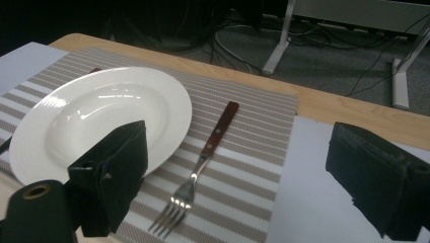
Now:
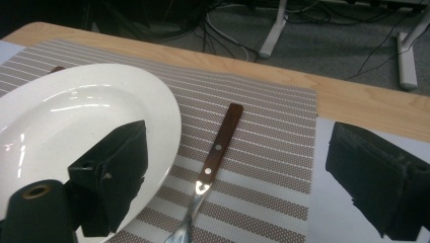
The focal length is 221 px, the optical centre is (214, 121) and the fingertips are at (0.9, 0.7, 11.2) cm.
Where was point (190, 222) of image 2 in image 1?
[194, 179]
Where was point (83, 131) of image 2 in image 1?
[119, 115]
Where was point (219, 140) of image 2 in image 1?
[219, 126]
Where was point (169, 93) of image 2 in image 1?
[185, 92]
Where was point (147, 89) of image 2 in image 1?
[168, 87]
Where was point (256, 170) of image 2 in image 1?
[244, 148]
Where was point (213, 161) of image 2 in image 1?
[213, 140]
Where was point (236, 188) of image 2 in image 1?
[229, 160]
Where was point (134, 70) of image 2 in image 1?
[158, 73]
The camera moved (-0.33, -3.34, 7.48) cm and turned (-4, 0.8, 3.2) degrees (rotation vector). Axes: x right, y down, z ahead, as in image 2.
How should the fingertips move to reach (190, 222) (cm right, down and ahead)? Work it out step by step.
In image 1: (194, 179)
Lens distortion: small
Without the rotation = (194, 179) rotated by (4, -0.8, -3.2) degrees = (194, 164)
Shift in y = 164 − 222 = -58 px
Pixels from centre = 164 − 121 = 43 px
Depth = (focal length × move down − pixels from centre × move ahead) / shift = (221 × (-3.34) − 43 × 7.48) / (-58) = (-738.14 − 321.64) / (-58) = -1059.78 / (-58) = 18.3 cm
Right of the camera = (x − centre x) × depth / focal length = (190 − 214) × 18.3 / 221 = -2.0 cm
Down from the camera = (y − centre y) × depth / focal length = (222 − 121) × 18.3 / 221 = 8.4 cm
Offset = (right, down, depth) − fingertips = (-2.0, 8.4, 18.3) − (0.9, 0.7, 11.2) = (-2.9, 7.7, 7.1) cm
Between the fingers? no
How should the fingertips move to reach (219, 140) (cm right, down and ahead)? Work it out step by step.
In image 1: (219, 126)
Lens distortion: small
Without the rotation = (219, 126) rotated by (4, -0.8, -3.2) degrees = (216, 110)
Shift in y = 110 − 140 = -30 px
Pixels from centre = 110 − 121 = -11 px
Depth = (focal length × move down − pixels from centre × move ahead) / shift = (221 × (-3.34) − (-11) × 7.48) / (-30) = (-738.14 − (-82.28)) / (-30) = -655.86 / (-30) = 21.9 cm
Right of the camera = (x − centre x) × depth / focal length = (219 − 214) × 21.9 / 221 = 0.5 cm
Down from the camera = (y − centre y) × depth / focal length = (140 − 121) × 21.9 / 221 = 1.9 cm
Offset = (right, down, depth) − fingertips = (0.5, 1.9, 21.9) − (0.9, 0.7, 11.2) = (-0.4, 1.2, 10.7) cm
Between the fingers? no
